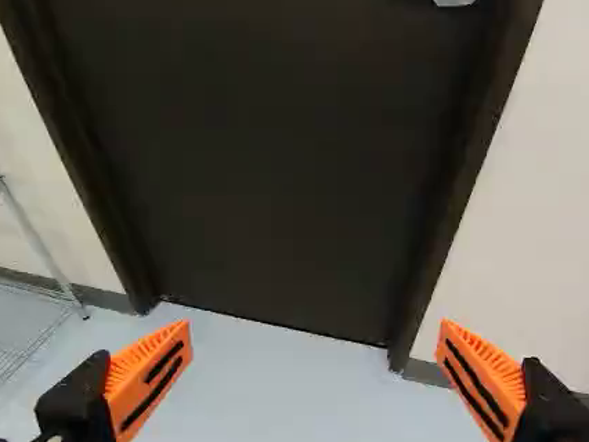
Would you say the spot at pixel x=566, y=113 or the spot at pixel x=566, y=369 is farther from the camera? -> spot at pixel x=566, y=369
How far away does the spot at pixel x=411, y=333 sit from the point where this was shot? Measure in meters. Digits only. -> 0.88
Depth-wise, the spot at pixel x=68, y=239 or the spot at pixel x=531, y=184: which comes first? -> spot at pixel x=531, y=184
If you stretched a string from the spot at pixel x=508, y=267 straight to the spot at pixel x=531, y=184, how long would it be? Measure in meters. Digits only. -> 0.20
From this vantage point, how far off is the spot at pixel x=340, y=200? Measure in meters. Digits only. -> 0.82
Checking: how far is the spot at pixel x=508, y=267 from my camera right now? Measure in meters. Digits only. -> 0.72
